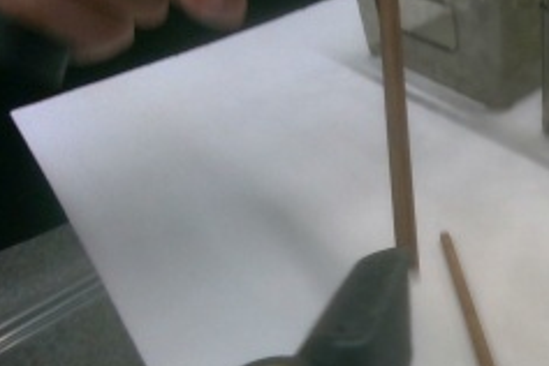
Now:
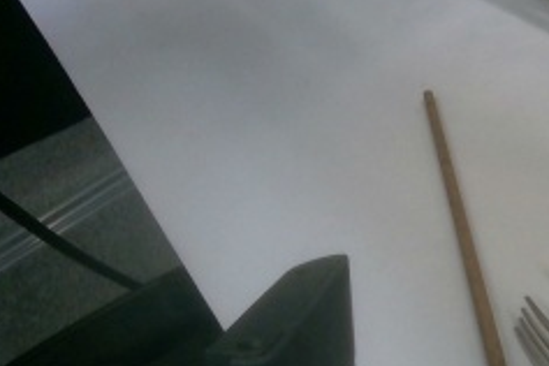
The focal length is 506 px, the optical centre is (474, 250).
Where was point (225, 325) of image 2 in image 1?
out of view
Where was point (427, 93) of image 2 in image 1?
[444, 235]
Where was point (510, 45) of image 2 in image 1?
[522, 186]
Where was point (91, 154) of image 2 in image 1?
[56, 261]
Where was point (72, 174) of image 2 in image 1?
[33, 284]
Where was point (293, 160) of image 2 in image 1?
[304, 306]
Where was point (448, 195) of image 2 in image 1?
[474, 347]
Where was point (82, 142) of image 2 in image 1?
[48, 250]
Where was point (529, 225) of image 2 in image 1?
out of view
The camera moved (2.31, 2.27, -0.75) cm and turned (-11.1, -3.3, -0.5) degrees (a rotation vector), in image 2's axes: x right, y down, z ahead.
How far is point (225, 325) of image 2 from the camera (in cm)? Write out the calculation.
In image 1: out of view, so can't triangulate
Depth by eye ≈ 19.8 cm
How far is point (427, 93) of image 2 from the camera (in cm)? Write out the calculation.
In image 1: (444, 235)
Lens distortion: small
Without the rotation = (444, 235) rotated by (11.1, 3.3, 0.5) degrees = (473, 135)
Parallax in x = 473 - 427 = 46 px
Pixels from centre = 473 - 474 = -1 px
Depth = (focal length · move right - pixels from centre · move ahead) / parallax = (506 · 2.31 - (-1) · (-0.75)) / 46 = (1168.86 - 0.75) / 46 = 1168.11 / 46 = 25.4 cm
